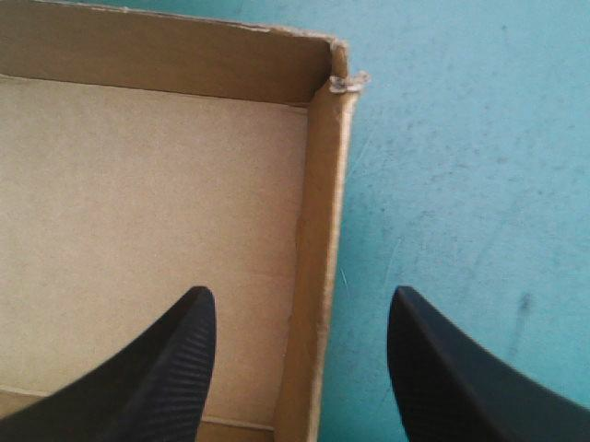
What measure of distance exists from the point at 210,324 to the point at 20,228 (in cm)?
18.6

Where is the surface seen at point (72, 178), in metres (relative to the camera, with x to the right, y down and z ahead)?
(-0.120, -0.012, 0.249)

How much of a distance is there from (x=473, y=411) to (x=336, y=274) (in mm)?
177

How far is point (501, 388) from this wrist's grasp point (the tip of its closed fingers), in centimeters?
5.8

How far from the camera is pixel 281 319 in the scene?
24.5 centimetres

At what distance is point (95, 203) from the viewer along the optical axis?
24.9 centimetres

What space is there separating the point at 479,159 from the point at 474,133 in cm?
1.4

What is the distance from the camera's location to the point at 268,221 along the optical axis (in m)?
0.246

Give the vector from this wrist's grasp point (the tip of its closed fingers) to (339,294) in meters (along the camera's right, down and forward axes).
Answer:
(0.023, 0.019, 0.123)

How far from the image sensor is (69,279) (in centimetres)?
24.9

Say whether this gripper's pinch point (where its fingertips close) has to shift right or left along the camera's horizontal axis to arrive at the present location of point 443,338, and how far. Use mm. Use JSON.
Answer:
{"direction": "right", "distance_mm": 28}

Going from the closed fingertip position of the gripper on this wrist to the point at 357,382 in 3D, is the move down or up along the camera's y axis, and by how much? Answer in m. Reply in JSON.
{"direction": "down", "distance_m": 0.066}

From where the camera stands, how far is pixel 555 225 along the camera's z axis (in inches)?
9.39

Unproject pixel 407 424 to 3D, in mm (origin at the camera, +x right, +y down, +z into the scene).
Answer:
(26, 51, 105)

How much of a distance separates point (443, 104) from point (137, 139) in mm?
165

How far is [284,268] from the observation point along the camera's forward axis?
245 millimetres

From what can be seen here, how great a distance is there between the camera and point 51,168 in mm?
250

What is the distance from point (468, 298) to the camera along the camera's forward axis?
0.241 metres

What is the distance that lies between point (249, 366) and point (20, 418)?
0.630 ft

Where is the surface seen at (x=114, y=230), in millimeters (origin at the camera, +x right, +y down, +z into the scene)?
(-97, 17, 248)

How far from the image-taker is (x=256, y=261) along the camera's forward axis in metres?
0.246

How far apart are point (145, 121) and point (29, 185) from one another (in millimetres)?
72
